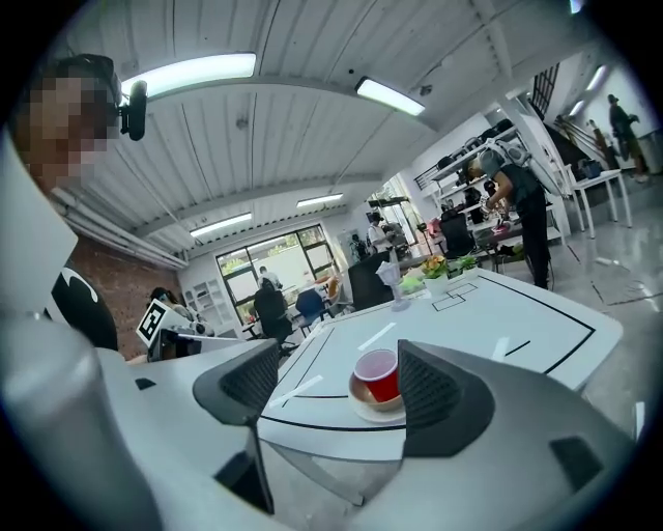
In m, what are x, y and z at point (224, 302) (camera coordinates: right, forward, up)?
(-2.629, 3.359, -0.903)

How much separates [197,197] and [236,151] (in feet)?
3.472

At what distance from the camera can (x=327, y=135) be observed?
1976 mm

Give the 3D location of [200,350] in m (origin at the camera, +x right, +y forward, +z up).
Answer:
(-0.160, 0.144, -0.103)

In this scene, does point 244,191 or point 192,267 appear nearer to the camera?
point 244,191

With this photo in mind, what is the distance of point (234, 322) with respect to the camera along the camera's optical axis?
335.8cm

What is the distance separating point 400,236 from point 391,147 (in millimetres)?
2504

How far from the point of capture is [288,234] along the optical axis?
4249mm

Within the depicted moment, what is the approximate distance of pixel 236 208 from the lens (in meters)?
2.750

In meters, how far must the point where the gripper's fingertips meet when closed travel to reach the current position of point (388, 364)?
0.185

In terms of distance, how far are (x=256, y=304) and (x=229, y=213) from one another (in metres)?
1.974

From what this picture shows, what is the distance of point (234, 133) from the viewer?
1.326 m

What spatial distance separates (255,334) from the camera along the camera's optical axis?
2005 millimetres

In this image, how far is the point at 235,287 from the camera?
11.847ft

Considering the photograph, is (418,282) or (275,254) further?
(275,254)

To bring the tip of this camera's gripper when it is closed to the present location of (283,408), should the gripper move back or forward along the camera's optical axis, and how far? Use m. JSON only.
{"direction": "forward", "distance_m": 0.171}

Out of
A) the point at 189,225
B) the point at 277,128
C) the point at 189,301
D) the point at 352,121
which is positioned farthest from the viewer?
the point at 189,301

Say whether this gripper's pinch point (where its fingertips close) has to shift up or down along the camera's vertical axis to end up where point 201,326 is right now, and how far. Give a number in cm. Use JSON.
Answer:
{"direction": "down", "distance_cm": 4.5}

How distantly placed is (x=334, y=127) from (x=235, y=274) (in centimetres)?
383.8

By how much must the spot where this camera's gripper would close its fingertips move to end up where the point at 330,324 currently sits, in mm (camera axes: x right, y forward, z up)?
(5, 612, -226)

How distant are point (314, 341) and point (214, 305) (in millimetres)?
3859

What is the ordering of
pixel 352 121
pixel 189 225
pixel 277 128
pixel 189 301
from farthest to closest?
pixel 189 301 > pixel 189 225 > pixel 352 121 > pixel 277 128

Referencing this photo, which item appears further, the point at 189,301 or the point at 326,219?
the point at 326,219

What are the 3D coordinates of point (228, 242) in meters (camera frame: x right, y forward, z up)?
(-2.709, 3.669, 0.617)

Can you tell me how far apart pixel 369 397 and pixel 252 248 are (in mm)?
4313

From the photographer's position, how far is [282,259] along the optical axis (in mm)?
4075

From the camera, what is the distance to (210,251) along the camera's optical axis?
347.0 cm
